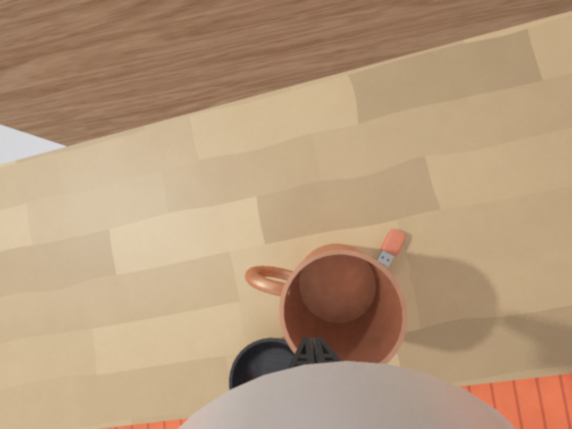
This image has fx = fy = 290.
Report the depth value at the mug at (339, 303).
~274 mm
So how far away from us is the plug at (391, 247) in this picture?
~265 mm
What distance is the spot at (26, 134) from the camera at?
~1321 mm
How far does the mug at (339, 303) sit from the plug at (391, 247)?
~72 mm
Could you estimate how far the spot at (503, 379) is from the camera?
~253 mm
Where along the depth axis is the spot at (167, 151), counting from the camera?
~315 mm
I'd like the distance from the camera to the spot at (542, 252).
~255 mm
How far back from the lens is the spot at (504, 310)?
~257 mm
